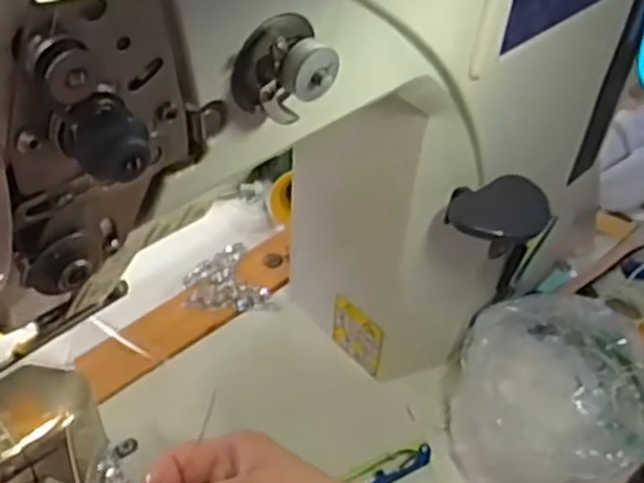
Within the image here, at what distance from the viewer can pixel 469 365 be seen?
0.55m

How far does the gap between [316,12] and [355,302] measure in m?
0.31

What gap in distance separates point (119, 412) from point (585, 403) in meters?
0.35

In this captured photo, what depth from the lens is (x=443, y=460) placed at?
0.56 metres

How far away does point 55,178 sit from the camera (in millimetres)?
249

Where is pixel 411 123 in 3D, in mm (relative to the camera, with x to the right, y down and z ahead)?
(50, -67, 438)

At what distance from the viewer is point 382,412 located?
59.9cm

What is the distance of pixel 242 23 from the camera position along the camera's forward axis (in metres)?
0.27

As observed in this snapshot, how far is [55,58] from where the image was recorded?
0.21 meters

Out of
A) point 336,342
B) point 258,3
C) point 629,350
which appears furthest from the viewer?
point 336,342

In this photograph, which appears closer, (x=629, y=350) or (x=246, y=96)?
(x=246, y=96)

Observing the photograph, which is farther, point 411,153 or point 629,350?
point 629,350

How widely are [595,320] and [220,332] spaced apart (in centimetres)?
28.4

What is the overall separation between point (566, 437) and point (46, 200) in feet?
1.40

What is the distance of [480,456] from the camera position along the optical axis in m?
0.54

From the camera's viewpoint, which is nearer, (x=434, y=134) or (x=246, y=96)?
(x=246, y=96)

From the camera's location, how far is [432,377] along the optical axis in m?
0.59

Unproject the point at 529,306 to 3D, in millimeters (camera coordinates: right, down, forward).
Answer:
(146, 45, 556)

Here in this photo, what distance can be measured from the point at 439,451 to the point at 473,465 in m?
0.03

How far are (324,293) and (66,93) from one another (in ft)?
1.33

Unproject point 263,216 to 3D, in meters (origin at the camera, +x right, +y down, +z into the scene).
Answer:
(-0.058, -0.025, 0.774)

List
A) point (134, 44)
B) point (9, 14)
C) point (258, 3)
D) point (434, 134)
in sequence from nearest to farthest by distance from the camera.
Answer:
point (9, 14) < point (134, 44) < point (258, 3) < point (434, 134)

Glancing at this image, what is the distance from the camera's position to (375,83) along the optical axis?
33.9 cm
